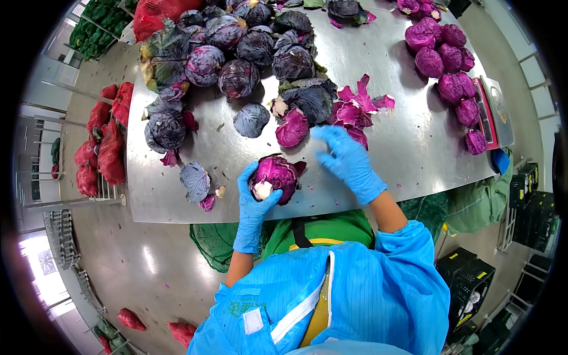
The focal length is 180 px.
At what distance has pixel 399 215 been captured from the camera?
0.298 metres

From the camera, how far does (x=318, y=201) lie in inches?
18.94

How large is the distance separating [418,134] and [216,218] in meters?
0.664

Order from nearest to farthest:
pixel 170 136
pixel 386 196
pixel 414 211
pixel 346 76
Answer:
pixel 386 196 → pixel 170 136 → pixel 346 76 → pixel 414 211

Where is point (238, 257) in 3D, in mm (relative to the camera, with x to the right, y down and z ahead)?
(-110, 181, 353)

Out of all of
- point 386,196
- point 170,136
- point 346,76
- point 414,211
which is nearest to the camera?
point 386,196

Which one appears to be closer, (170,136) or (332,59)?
(170,136)

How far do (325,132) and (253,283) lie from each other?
29.3 centimetres

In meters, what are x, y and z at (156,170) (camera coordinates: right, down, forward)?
(-0.469, -0.011, 0.516)

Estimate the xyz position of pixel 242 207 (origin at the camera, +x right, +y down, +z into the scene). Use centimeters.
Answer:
(-10.0, 7.2, 37.4)

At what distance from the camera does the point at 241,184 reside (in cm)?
38.1

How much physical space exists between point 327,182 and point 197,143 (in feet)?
1.326

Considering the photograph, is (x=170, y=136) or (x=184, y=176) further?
(x=184, y=176)

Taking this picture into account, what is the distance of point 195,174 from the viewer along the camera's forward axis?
19.43 inches

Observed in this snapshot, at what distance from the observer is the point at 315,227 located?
0.445m

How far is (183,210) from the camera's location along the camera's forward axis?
1.669 feet

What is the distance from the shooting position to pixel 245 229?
1.196ft

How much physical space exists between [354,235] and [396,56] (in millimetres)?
597

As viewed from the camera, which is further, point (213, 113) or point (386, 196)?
point (213, 113)

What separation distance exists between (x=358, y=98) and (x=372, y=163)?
18.9 centimetres

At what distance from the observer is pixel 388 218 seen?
300 mm

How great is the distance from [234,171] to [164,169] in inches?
10.56

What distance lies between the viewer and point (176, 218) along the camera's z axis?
0.514 m
